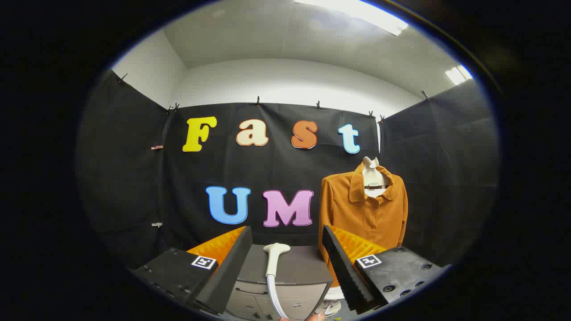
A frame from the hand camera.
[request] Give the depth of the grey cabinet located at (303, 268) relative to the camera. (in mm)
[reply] It's roughly 419 mm from the lens.
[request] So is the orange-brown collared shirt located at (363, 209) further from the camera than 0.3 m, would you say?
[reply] Yes.
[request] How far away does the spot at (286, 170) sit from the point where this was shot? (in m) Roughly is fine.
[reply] Roughly 1.04 m.
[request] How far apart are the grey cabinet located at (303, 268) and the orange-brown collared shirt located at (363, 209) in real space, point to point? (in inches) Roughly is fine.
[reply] 14 in
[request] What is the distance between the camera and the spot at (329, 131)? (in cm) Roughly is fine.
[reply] Its depth is about 113 cm.
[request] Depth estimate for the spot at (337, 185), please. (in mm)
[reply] Around 506 mm.
